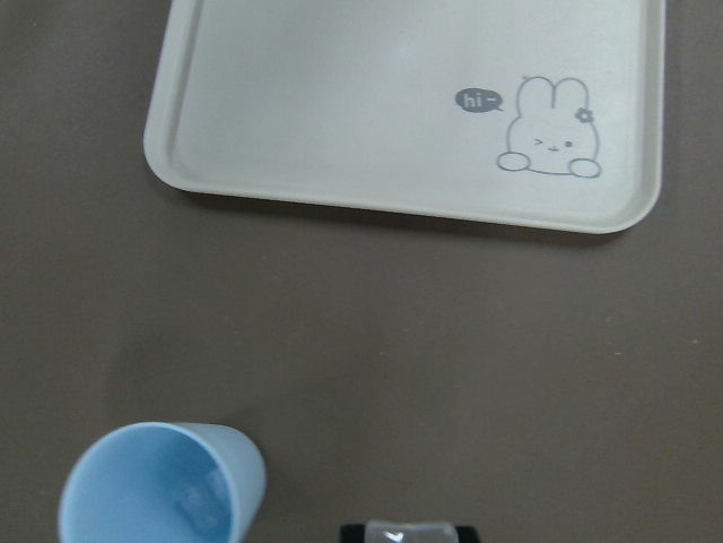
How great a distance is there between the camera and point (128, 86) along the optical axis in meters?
0.35

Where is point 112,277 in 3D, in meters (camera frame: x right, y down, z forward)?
(-0.155, 0.005, 0.323)

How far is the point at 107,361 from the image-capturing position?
0.31 m

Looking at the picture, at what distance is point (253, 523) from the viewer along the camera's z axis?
290mm

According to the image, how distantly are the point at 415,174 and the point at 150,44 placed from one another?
0.20 m

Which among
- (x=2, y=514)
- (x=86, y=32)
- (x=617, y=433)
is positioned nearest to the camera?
(x=617, y=433)

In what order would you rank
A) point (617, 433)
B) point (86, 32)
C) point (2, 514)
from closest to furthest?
point (617, 433) < point (2, 514) < point (86, 32)

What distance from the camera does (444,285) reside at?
11.98 inches

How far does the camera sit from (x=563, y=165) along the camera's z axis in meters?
0.31

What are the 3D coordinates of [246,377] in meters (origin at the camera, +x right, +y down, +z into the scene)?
(-0.068, 0.063, 0.305)

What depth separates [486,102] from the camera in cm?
32.1

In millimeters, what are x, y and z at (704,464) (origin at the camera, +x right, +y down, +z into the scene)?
(181, 103, 276)

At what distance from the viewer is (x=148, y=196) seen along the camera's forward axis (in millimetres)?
330

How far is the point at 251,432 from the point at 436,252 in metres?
0.15

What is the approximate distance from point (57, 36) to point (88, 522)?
313 millimetres

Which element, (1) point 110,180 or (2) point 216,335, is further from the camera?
(1) point 110,180

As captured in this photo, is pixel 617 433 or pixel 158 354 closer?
pixel 617 433

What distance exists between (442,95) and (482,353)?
6.27 inches

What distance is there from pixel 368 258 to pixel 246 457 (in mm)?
128

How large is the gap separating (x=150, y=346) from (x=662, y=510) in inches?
11.75

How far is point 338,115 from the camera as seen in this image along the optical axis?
32.8 centimetres

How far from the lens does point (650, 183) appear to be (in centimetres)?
29.9
